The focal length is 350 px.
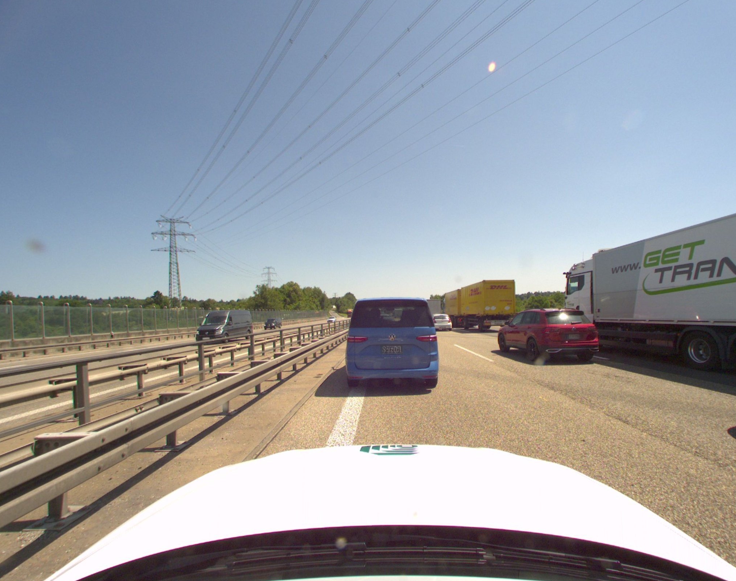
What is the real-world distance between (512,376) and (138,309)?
124ft

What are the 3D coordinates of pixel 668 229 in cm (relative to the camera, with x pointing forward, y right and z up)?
(927, 818, 161)

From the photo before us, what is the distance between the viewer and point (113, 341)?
1186 inches

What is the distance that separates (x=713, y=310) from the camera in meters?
8.00

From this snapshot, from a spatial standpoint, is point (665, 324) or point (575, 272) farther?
point (575, 272)

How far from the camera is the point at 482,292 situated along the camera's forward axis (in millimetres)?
27454

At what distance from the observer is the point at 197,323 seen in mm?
45831

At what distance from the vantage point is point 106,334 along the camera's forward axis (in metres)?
31.2

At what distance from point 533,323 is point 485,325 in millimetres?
17108

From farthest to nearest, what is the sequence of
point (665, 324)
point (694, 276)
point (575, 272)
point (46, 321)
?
point (46, 321), point (575, 272), point (665, 324), point (694, 276)

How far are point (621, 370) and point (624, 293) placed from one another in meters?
3.67

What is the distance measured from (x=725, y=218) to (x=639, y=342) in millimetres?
5260

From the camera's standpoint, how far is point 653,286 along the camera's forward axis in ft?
32.3

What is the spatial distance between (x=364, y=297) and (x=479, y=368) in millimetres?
4170

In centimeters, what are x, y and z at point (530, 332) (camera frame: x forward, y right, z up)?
(1072, 513, -130)

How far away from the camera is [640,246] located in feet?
34.2

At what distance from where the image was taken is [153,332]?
1466 inches

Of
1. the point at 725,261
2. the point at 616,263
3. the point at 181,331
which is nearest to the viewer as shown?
the point at 725,261

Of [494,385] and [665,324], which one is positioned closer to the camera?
[494,385]

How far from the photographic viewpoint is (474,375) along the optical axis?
27.5ft

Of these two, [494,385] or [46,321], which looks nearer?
[494,385]

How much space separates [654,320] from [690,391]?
4.47 m

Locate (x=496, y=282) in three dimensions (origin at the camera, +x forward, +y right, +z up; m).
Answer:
(27.13, 10.11, 0.58)
